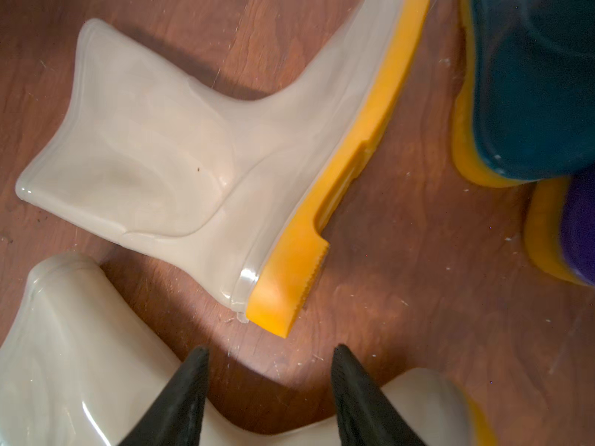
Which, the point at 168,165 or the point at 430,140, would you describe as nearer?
the point at 168,165

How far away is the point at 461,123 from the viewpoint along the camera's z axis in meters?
0.198

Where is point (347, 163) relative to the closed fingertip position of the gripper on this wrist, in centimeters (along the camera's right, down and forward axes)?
(3.8, -8.1, 5.3)

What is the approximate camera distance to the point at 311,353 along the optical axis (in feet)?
0.636

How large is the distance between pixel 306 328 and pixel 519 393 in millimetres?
146

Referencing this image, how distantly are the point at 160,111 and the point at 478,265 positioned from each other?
266mm

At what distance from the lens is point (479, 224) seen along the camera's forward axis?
0.202m

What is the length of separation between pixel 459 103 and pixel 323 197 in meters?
0.144

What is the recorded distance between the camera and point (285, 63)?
0.754 feet

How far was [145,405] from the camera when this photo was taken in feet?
0.525

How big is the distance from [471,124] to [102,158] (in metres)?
0.291

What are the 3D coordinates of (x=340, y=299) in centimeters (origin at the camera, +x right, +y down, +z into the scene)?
(3.1, 5.4, 19.9)

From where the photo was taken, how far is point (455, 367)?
19.0cm

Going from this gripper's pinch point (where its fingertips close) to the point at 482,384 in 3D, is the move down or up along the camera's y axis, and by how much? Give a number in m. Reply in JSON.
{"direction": "down", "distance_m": 0.055}

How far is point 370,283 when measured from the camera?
0.655ft

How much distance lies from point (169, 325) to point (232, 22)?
0.271m

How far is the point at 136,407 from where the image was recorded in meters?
0.159

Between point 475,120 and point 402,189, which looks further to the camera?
point 402,189

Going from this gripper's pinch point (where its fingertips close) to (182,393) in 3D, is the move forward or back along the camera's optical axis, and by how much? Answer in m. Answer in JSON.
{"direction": "back", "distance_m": 0.027}

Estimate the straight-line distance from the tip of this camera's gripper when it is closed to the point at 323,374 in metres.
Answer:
0.115

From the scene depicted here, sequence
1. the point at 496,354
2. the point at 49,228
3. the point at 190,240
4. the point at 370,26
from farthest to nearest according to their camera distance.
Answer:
the point at 49,228, the point at 496,354, the point at 190,240, the point at 370,26

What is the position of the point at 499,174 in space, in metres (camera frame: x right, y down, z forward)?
(0.130, -0.030, 0.177)

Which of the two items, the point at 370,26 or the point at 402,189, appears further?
the point at 402,189

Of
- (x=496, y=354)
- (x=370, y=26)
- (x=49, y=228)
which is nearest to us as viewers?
(x=370, y=26)

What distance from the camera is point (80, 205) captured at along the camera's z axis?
0.641 ft

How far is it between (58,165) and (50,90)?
0.325ft

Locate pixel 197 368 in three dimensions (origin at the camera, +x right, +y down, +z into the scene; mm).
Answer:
(-34, 45, 81)
